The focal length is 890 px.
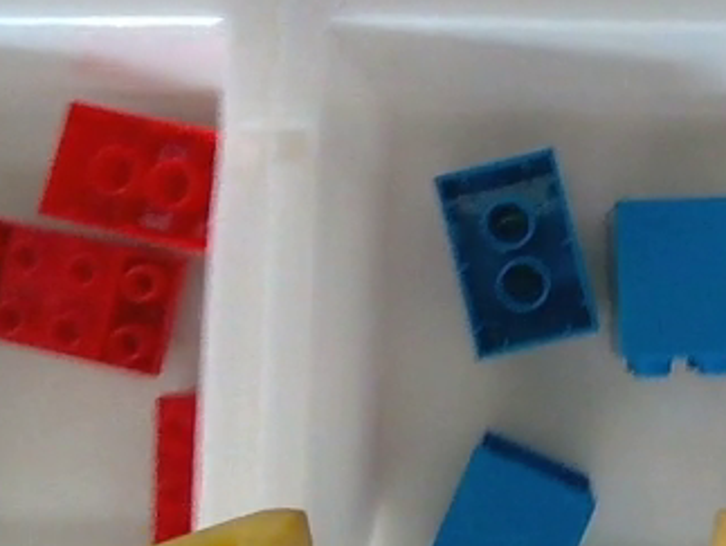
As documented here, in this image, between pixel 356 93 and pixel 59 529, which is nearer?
pixel 356 93

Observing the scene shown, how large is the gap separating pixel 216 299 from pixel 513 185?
85 millimetres

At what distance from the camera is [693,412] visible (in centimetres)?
23.2

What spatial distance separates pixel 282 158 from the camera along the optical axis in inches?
7.04

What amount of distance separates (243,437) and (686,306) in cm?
10.5

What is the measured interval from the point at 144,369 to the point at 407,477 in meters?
0.075

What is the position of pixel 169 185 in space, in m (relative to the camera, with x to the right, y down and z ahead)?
(-0.050, -0.023, 0.241)

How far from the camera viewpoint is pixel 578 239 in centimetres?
21.7

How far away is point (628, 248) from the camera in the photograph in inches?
8.10

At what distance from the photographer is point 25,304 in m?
0.250

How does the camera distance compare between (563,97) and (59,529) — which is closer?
(563,97)

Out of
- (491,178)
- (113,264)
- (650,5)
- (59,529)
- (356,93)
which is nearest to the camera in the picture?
(650,5)

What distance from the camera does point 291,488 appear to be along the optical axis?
177 mm

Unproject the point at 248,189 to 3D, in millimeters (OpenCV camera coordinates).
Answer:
(-22, -17, 179)

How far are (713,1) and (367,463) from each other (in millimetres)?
146

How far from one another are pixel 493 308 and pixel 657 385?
52mm

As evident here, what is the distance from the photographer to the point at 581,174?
23.7 cm

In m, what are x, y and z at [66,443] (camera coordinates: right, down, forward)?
(-0.082, 0.048, 0.268)

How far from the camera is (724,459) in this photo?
22.9 centimetres

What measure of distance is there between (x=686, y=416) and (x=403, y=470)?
79 mm

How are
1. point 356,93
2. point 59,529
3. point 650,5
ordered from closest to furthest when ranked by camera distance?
point 650,5 → point 356,93 → point 59,529

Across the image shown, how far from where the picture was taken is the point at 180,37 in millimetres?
193

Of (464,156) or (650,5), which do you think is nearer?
(650,5)
